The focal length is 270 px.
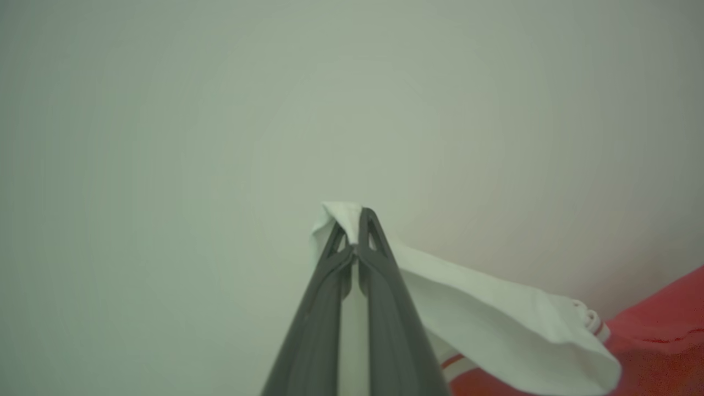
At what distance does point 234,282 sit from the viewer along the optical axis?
0.211 metres

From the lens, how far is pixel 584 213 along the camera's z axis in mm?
270

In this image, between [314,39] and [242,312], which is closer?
[242,312]

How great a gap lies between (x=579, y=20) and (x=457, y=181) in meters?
0.267

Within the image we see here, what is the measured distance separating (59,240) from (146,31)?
0.600 ft

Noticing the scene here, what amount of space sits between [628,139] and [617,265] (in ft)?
0.592

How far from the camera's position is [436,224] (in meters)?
0.239

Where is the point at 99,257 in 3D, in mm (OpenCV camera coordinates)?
(-191, 36, 194)

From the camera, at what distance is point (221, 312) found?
0.690ft

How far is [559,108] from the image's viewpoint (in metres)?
0.303

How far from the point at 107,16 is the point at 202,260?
0.743 feet

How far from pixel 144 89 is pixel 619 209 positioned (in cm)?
48.9

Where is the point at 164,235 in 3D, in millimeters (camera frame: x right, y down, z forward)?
(-143, 19, 201)

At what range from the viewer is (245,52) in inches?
8.82

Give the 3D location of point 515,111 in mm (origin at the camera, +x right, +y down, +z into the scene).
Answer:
(178, -108, 286)

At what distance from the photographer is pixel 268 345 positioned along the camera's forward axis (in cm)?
21.7

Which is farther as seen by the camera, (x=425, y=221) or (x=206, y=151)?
(x=425, y=221)

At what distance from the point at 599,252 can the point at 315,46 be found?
354 mm

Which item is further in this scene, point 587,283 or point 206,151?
point 587,283

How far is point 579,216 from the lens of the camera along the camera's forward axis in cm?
26.8

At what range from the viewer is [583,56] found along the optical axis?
0.993ft
